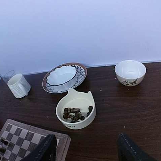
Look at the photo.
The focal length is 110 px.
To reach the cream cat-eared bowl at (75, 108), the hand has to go left.
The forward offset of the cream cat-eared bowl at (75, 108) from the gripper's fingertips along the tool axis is 23.4 cm.
